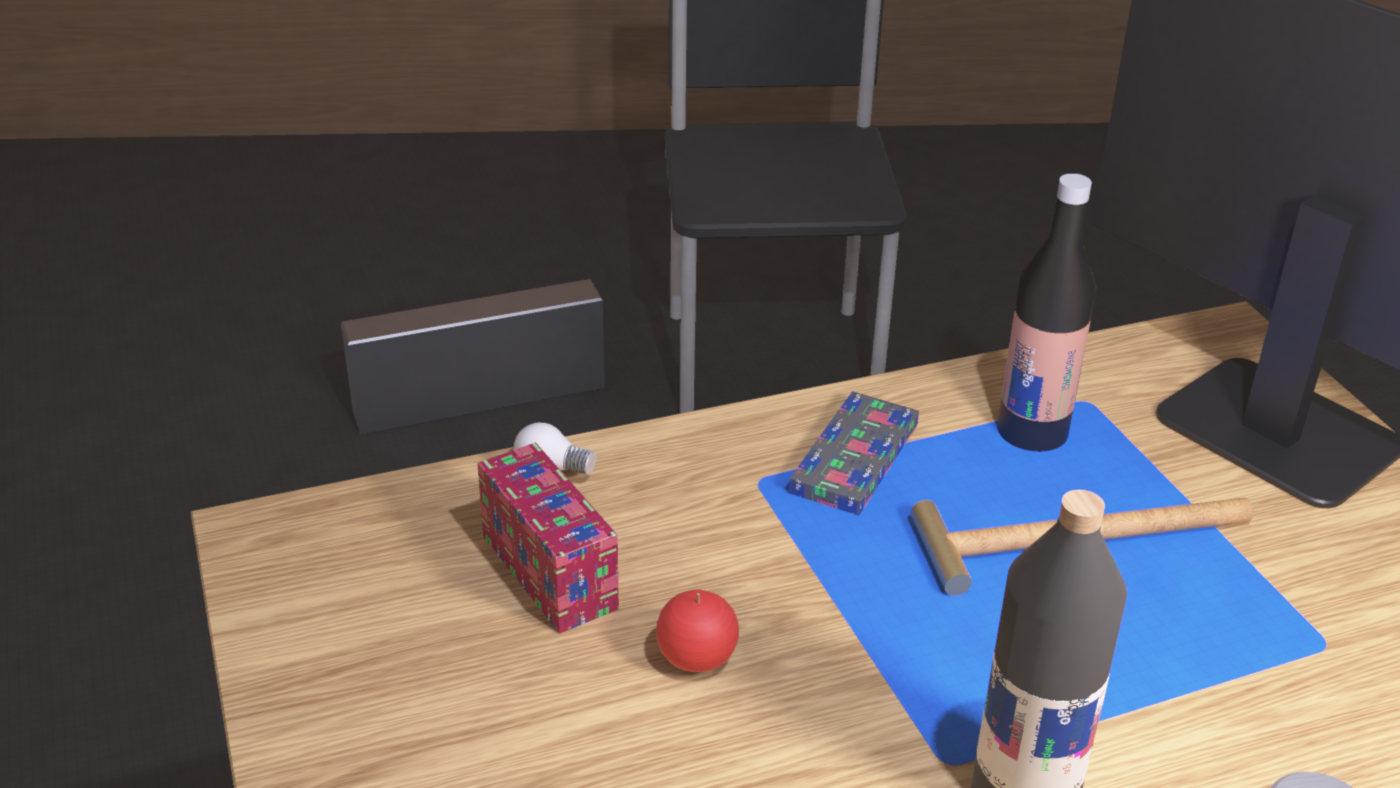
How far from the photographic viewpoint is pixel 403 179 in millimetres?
4064

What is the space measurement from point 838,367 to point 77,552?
1539 mm

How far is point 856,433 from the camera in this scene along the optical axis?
1698 mm

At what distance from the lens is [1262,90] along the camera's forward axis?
1595 mm

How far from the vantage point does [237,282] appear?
366.6 centimetres

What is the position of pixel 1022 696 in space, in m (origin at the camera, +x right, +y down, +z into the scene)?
(0.243, 0.228, 1.227)

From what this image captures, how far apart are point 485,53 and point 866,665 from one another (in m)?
2.995

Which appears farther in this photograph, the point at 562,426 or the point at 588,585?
the point at 562,426

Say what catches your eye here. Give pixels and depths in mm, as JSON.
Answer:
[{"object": "bottle", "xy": [1052, 655], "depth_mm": 1191}]

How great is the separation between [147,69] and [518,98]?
0.935 meters

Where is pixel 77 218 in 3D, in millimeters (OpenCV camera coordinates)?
(-1486, -419, 3883)

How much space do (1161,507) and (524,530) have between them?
24.72 inches

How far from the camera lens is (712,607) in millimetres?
1419

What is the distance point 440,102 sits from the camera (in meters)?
4.222

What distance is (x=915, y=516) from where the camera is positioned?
159.6 centimetres

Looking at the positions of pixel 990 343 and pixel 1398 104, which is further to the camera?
pixel 990 343

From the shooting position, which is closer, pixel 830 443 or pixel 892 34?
pixel 830 443

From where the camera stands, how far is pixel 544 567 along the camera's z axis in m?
1.461
